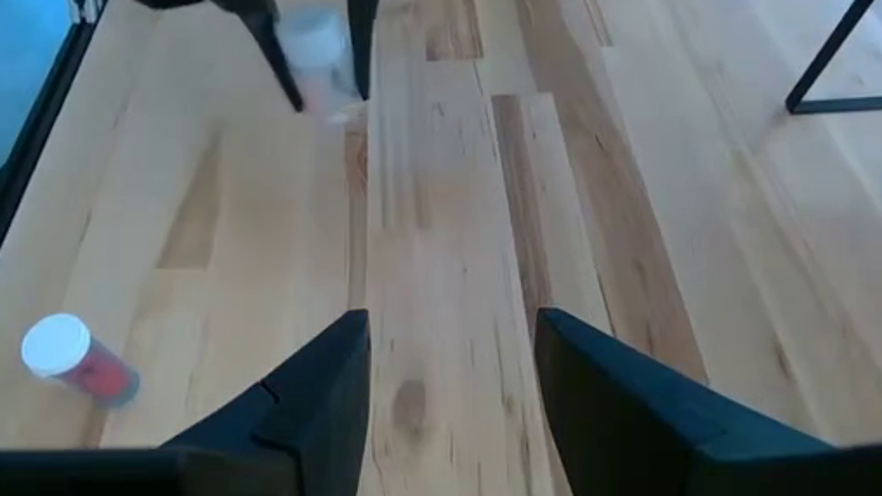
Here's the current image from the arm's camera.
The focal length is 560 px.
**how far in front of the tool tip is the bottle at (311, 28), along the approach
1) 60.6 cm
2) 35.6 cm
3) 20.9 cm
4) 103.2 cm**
3) 20.9 cm

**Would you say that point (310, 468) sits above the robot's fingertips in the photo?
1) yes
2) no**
2) no

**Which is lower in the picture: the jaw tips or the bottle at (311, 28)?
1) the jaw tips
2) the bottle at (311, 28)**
1) the jaw tips

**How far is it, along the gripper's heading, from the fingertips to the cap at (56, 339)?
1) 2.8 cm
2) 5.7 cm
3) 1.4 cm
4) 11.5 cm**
4) 11.5 cm

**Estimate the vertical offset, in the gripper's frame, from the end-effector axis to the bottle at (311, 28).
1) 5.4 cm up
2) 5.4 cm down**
1) 5.4 cm up

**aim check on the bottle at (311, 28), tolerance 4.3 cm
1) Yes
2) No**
2) No

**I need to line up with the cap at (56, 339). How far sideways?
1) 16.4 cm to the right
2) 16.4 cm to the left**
2) 16.4 cm to the left

